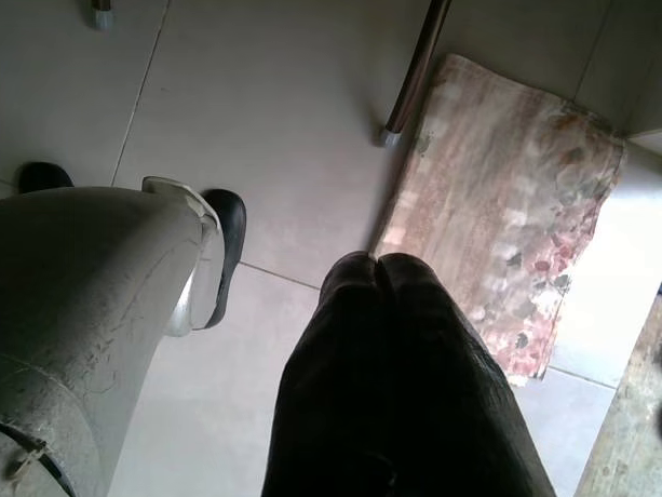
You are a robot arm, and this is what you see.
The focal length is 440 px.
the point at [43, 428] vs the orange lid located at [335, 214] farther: not in frame
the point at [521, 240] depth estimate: 66.0 cm
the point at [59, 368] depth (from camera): 10.4 cm
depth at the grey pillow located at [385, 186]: not in the image
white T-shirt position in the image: not in the image
